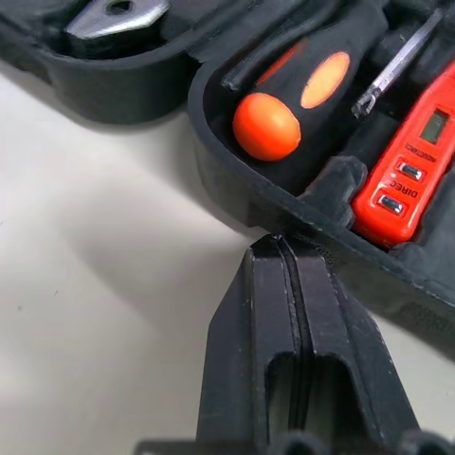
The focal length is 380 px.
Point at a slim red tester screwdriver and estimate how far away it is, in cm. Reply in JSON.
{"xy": [392, 201], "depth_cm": 9.8}
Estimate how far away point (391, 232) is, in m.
0.094
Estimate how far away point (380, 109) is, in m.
0.125
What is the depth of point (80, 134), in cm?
11.9
